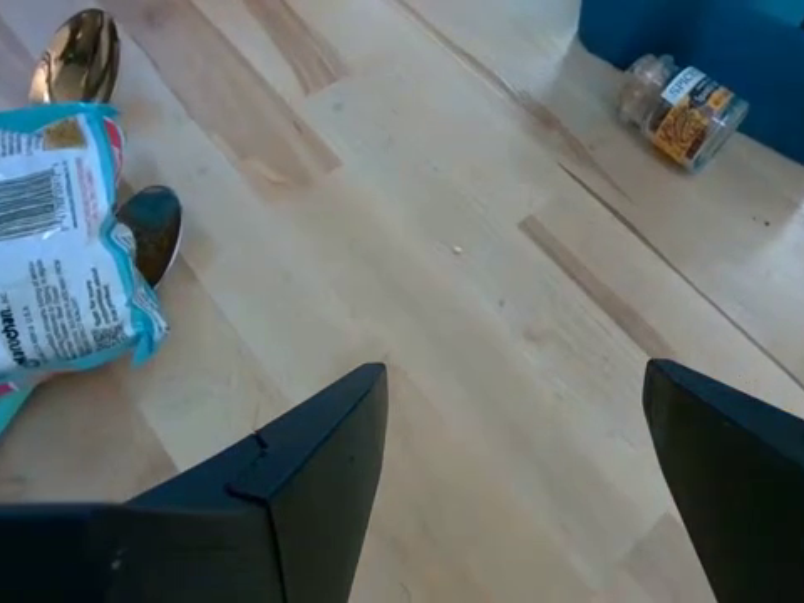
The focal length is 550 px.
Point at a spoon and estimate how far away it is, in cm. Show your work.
Pixel: (74, 76)
Opposite edges: (42, 56), (119, 56)
Apparent size = 119 - 42 = 77 px
Real size ~ 3.6 cm
Distance = focal length * real size / apparent size = 550 * 3.6 / 77 = 25.7 cm
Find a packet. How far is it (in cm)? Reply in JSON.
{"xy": [52, 310], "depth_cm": 18.3}
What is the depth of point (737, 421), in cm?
7.7
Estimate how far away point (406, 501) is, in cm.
20.9
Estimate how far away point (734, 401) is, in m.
0.084
